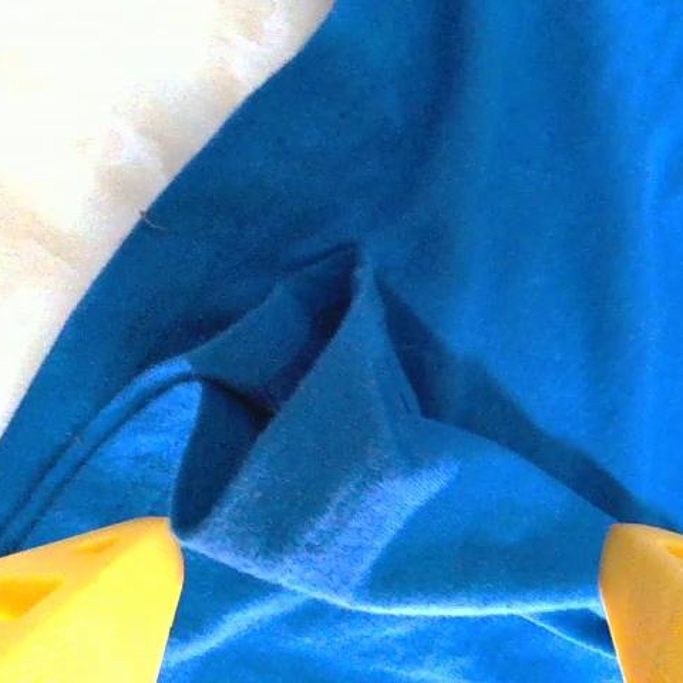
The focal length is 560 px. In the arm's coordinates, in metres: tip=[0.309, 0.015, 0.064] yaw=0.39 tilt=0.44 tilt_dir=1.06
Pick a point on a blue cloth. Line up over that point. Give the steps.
Blue cloth: pixel (491, 292)
Going straight down, the gripper lands at: (321, 449)
Error right in the image ≈ 0.044 m
Error up in the image ≈ 0.039 m
Image right, in the arm's axes = (cos(yaw), sin(yaw)) = (cos(0.39), sin(0.39)) = (0.925, 0.380)
Image up, in the arm's axes = (-sin(yaw), cos(yaw)) = (-0.380, 0.925)
Move = error right * image right + error up * image up = 0.044 * (0.925, 0.380) + 0.039 * (-0.380, 0.925) = (0.026, 0.053) m
New position = tip + move = (0.309, 0.015) + (0.026, 0.053) = (0.335, 0.068) m
Distance to move = sqrt(0.026^2 + 0.053^2) = 0.059 m
Already lined up (within 0.02 m)? 0.059 >= 0.02, so no
